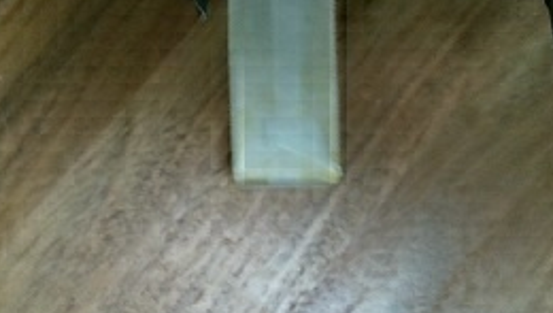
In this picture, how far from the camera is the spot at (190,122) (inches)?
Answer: roughly 8.7 inches
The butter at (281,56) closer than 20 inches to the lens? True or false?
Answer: true
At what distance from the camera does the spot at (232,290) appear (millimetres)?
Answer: roughly 216 millimetres
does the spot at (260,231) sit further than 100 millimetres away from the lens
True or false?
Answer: true
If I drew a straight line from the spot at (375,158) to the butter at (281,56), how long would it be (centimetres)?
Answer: roughly 5.1 centimetres
